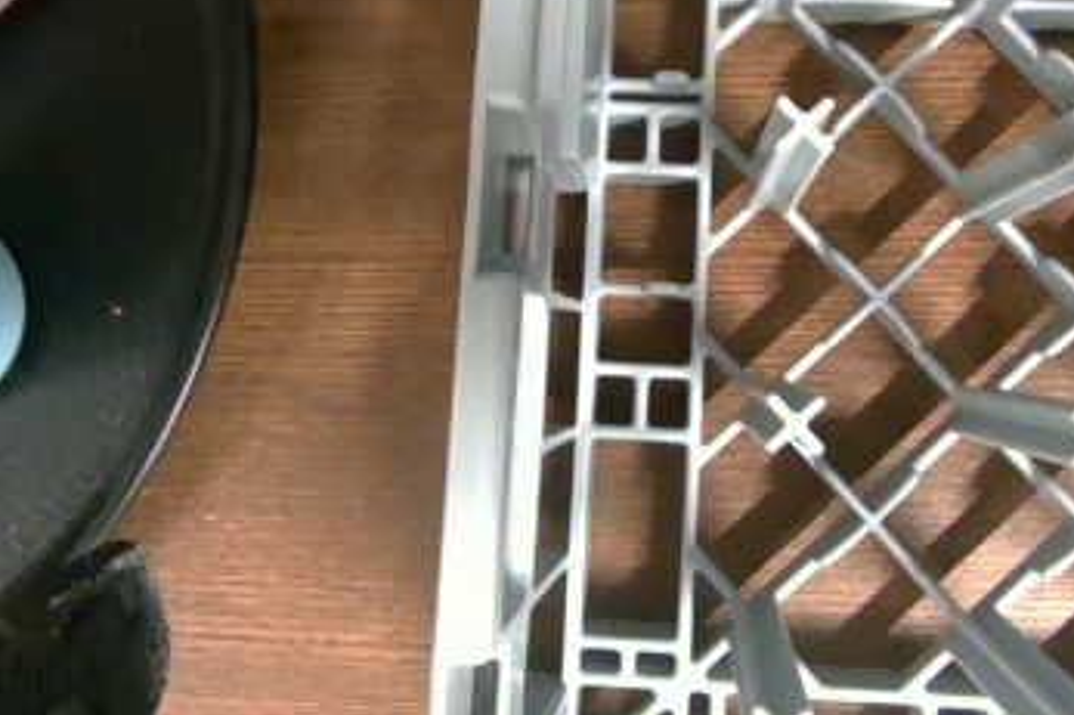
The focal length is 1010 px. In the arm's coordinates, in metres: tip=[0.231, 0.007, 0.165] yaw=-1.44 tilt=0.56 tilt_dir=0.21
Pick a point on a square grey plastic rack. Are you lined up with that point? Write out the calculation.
Square grey plastic rack: pixel (821, 496)
Spot straight below the gripper: (666, 450)
Gap right in the picture ≈ 0.041 m
Gap up in the picture ≈ -0.012 m
Picture right, in the arm's axes = (cos(yaw), sin(yaw)) = (cos(-1.44), sin(-1.44)) = (0.130, -0.991)
Picture up, in the arm's axes = (-sin(yaw), cos(yaw)) = (0.991, 0.130)
Move = gap right × picture right + gap up × picture up = 0.041 × (0.130, -0.991) + (-0.012) × (0.991, 0.130) = (-0.007, -0.042) m
Target = tip + move = (0.231, 0.007) + (-0.007, -0.042) = (0.224, -0.035) m
Length of the move = √((-0.007)² + (-0.042)²) = 0.043 m
Lined up (within 0.02 m)? 0.043 ≥ 0.02, so no
